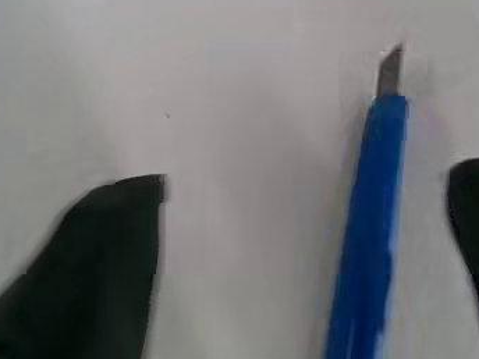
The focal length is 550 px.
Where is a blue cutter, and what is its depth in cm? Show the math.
Position in the image: (368, 248)
Opposite edges: (339, 269), (391, 276)
Apparent size = √((391 − 339)² + (276 − 269)²) = 52 px
Actual size ≈ 1.2 cm
Depth = focal length × actual size / apparent size = 550 × 1.2 / 52 = 12.7 cm
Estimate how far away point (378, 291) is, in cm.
12.3
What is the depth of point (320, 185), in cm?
14.4
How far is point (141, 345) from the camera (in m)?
0.083
